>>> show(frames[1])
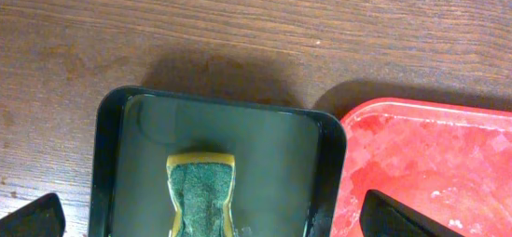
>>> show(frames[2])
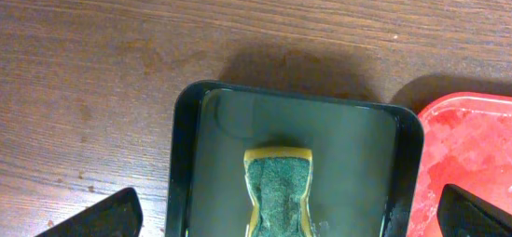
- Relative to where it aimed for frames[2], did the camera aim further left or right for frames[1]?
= right
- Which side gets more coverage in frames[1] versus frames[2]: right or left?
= right
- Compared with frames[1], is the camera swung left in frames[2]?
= yes
